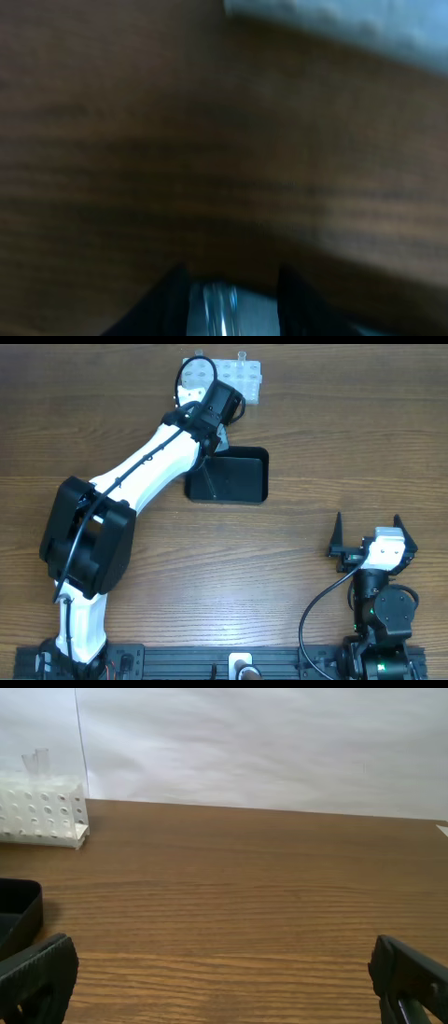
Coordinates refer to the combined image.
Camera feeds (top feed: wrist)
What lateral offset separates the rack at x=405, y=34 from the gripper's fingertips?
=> From here, 0.086 metres to the right.
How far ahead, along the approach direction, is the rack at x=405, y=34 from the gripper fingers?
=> Approximately 0.110 metres.
